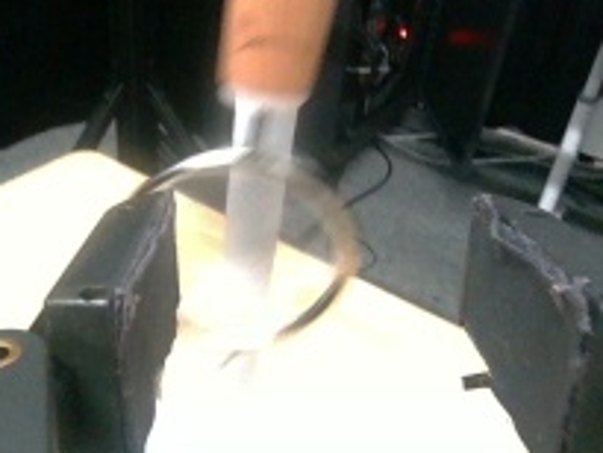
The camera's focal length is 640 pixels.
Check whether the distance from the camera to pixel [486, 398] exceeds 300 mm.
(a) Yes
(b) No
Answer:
a
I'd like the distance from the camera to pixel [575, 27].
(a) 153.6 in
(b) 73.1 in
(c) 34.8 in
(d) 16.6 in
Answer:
b
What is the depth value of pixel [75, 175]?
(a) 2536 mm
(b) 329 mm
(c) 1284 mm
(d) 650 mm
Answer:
d
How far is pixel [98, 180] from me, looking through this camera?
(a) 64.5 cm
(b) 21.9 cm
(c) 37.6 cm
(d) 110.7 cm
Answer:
a
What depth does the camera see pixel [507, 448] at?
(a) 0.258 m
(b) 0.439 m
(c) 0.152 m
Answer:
b
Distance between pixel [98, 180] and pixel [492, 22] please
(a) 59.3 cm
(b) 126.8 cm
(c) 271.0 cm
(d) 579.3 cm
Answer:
b
